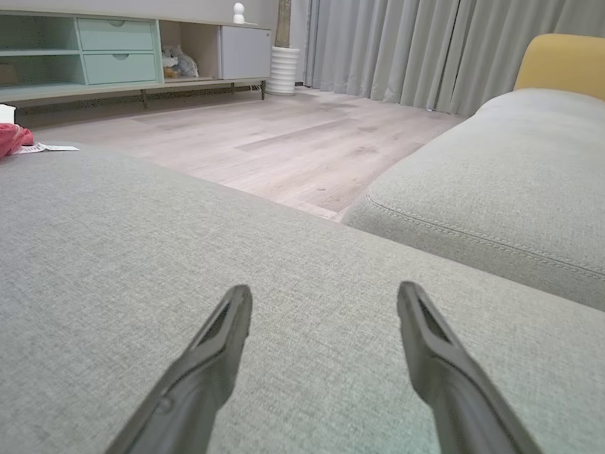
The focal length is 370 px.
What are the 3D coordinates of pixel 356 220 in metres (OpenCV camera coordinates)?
(0.068, -0.007, 0.457)

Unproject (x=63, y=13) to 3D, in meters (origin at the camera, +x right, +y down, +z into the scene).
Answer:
(-1.048, -0.934, 1.717)

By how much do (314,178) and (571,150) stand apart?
3.235 feet

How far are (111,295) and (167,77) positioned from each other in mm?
2561

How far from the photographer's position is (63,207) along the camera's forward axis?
259 millimetres

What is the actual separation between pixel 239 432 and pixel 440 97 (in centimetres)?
364.6

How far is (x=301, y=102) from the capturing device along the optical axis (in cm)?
305.2

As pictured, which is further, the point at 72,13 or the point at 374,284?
the point at 72,13

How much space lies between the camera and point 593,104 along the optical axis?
1549 millimetres

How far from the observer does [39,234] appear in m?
0.219

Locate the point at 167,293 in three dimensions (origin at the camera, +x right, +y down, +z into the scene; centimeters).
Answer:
(-6.4, 3.2, 17.4)

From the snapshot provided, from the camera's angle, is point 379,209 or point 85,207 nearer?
point 85,207

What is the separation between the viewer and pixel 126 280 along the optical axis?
18.1 centimetres

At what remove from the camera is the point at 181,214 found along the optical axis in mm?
264

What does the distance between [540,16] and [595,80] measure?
39.88 inches

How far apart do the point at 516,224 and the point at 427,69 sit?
3.342 meters

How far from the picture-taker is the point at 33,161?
1.166 feet

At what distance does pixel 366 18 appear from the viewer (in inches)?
136.16

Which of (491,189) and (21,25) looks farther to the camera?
(21,25)

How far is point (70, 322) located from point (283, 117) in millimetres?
2479

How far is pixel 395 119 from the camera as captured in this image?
108.45 inches

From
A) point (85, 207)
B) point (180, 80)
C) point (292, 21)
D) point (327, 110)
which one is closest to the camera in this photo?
point (85, 207)

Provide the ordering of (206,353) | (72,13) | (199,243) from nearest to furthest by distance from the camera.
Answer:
(206,353)
(199,243)
(72,13)
